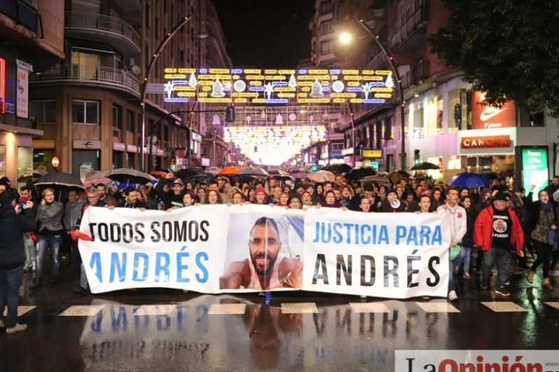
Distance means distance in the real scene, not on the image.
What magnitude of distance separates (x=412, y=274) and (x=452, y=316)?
1.10m

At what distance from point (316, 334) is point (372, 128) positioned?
47.7 metres

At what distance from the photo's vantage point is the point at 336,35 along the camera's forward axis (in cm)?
7630

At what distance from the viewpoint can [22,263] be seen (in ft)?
21.8

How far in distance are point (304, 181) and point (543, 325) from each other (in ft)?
45.3

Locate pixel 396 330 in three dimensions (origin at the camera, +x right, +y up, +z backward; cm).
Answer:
(159, -195, -645)

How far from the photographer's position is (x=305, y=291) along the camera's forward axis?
28.2ft

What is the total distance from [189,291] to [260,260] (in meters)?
1.44

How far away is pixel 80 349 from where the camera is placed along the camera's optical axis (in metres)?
5.79

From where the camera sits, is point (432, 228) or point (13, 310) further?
point (432, 228)

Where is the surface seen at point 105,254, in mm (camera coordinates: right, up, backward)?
(-3040, -1196, -8384)

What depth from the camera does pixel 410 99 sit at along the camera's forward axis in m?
36.9

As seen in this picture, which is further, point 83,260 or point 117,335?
point 83,260

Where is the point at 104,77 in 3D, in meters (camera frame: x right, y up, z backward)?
(-12.33, 7.65, -33.27)

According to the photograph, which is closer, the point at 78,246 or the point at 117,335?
the point at 117,335

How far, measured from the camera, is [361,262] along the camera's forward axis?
26.6ft

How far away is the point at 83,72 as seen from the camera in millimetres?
32661

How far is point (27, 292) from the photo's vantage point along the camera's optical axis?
8673 mm

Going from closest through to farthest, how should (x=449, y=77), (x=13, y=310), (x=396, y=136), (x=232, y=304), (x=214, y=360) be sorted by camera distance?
(x=214, y=360)
(x=13, y=310)
(x=232, y=304)
(x=449, y=77)
(x=396, y=136)

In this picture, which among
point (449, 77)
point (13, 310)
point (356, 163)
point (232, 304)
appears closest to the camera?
point (13, 310)

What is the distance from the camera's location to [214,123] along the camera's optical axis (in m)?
40.1

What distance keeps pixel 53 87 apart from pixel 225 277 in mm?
29249

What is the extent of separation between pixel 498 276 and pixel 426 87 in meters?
25.8
